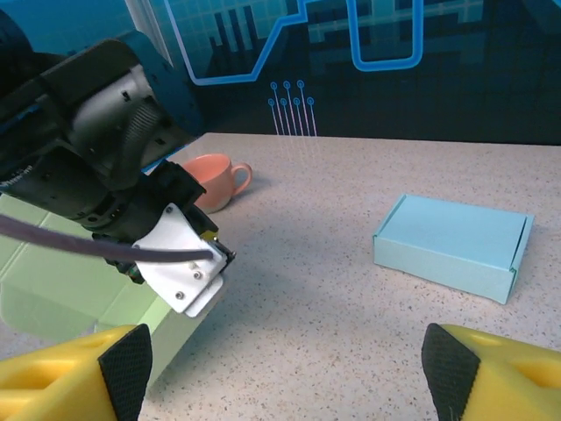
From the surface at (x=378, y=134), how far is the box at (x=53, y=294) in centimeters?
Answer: 63.9 centimetres
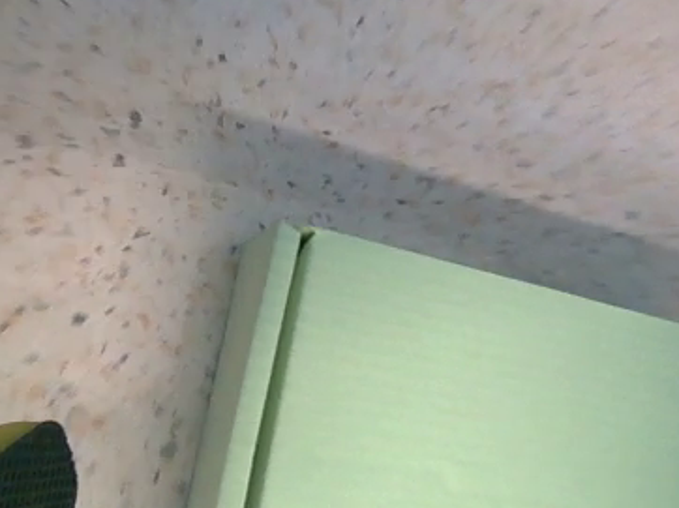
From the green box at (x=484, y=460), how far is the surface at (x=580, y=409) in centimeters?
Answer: 3.2 centimetres
